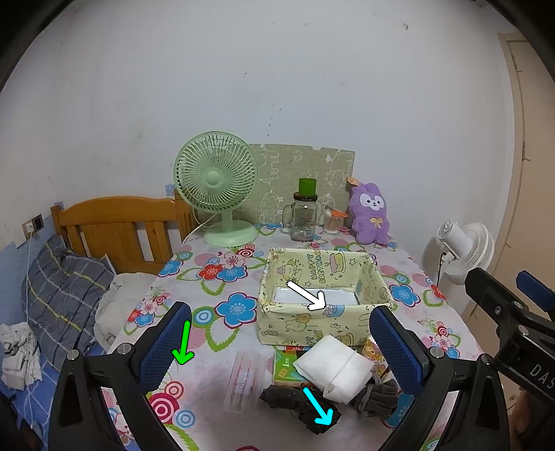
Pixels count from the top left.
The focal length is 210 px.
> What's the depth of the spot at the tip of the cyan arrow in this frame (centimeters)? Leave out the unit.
17.5
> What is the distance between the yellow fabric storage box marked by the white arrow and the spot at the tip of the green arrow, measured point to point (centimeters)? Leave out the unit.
23.2
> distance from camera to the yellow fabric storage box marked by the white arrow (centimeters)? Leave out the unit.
26.4
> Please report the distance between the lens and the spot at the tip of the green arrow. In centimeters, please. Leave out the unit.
27.0
